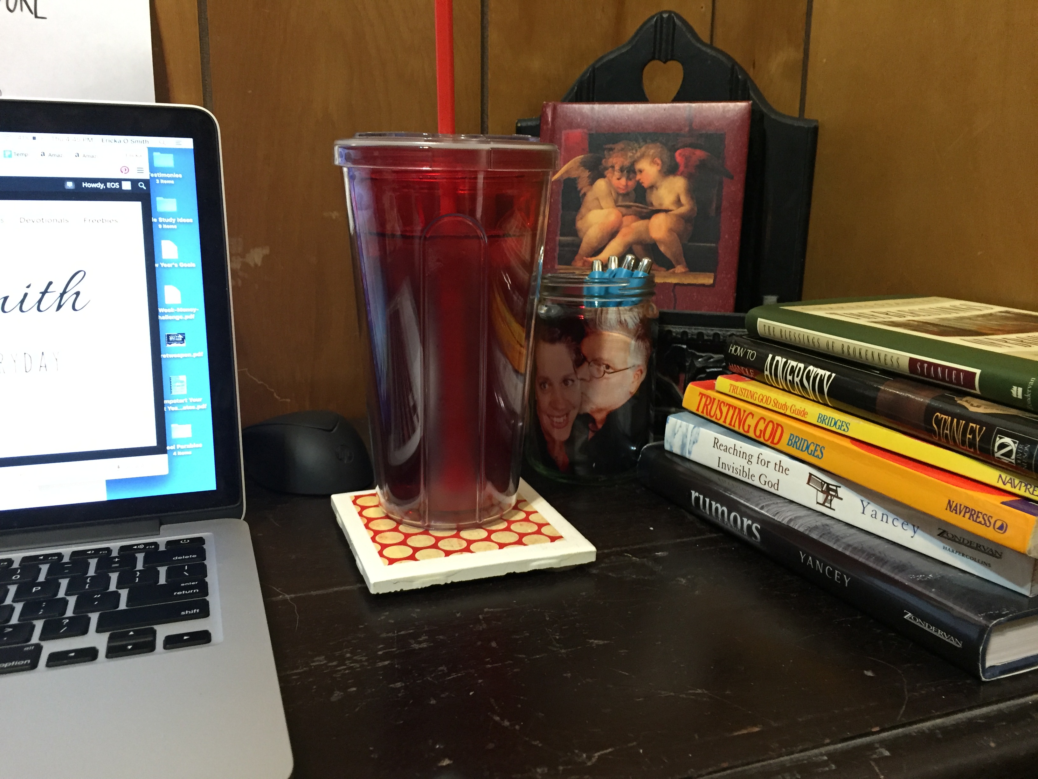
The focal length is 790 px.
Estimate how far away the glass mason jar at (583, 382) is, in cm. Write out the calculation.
Opposite edges: (602, 263), (584, 482)
True size: about 17.1 cm
Size in pixels = sqrt((602 - 584)^2 + (482 - 263)^2) = 220 px
Distance = focal length * true size / size in pixels = 790 * 17.1 / 220 = 61.4 cm
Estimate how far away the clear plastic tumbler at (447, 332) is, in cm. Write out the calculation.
Opposite edges: (444, 133), (444, 529)
True size: about 25.3 cm
Size in pixels = 529 - 133 = 396 px
Distance = focal length * true size / size in pixels = 790 * 25.3 / 396 = 50.5 cm
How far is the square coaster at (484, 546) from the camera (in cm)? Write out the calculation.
Opposite edges: (331, 498), (595, 557)
True size: about 16.9 cm
Size in pixels = sqrt((595 - 331)^2 + (557 - 498)^2) = 271 px
Distance = focal length * true size / size in pixels = 790 * 16.9 / 271 = 49.3 cm
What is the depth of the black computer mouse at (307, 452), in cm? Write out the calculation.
Opposite edges: (243, 452), (367, 453)
True size: about 9.6 cm
Size in pixels = sqrt((367 - 243)^2 + (453 - 452)^2) = 124 px
Distance = focal length * true size / size in pixels = 790 * 9.6 / 124 = 61.2 cm
